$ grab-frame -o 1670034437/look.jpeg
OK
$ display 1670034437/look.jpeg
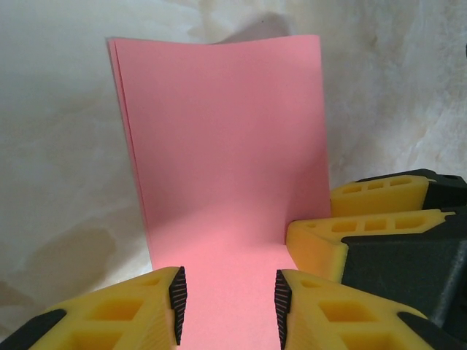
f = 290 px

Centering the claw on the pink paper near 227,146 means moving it 0.002 m to the left and 0.029 m up.
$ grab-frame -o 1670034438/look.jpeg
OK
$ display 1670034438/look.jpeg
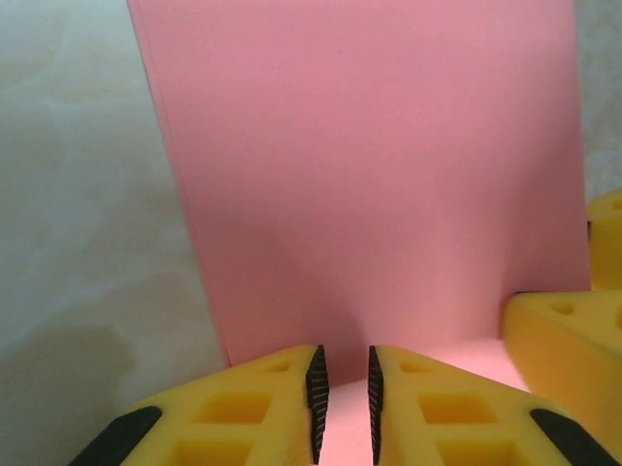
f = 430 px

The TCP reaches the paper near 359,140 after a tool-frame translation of 0.003 m to the right, 0.045 m up and 0.021 m forward.
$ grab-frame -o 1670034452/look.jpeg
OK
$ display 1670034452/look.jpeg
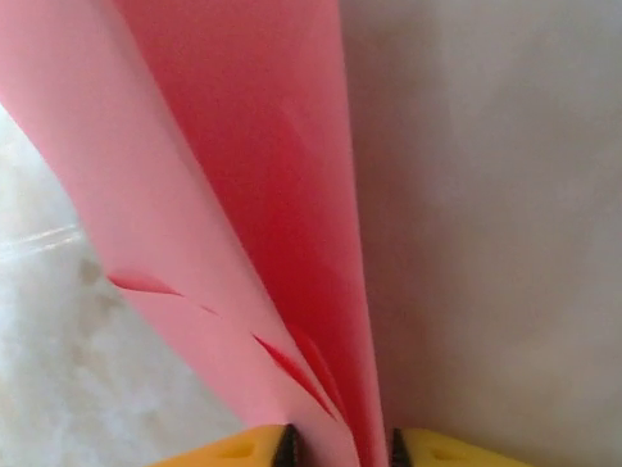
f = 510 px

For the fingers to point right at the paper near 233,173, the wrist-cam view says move up.
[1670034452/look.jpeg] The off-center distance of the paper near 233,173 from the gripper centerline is 0.021 m to the left.
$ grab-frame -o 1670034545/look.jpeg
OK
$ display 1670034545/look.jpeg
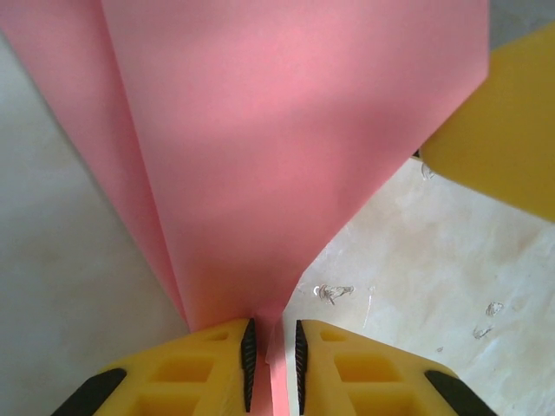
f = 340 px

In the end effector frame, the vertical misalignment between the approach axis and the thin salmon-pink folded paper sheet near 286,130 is 0.052 m up.
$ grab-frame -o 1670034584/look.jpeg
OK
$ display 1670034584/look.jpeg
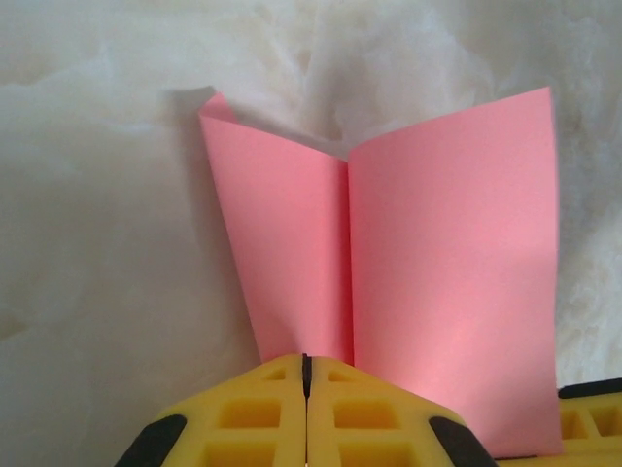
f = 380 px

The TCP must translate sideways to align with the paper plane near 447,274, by 0.033 m to the right.
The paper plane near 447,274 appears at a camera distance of 0.090 m.
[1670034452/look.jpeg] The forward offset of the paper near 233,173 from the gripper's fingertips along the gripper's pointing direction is 0.022 m.
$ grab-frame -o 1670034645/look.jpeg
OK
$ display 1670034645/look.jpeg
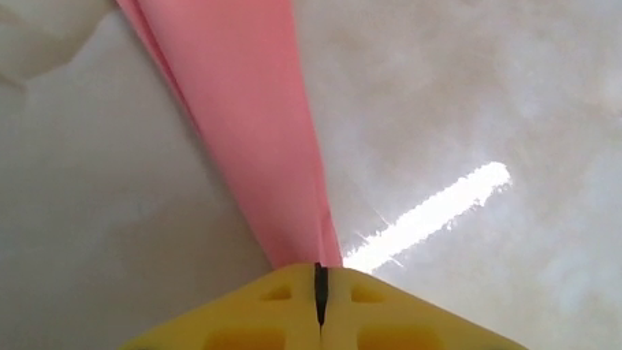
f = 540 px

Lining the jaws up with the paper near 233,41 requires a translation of 0.015 m to the left and 0.042 m up.
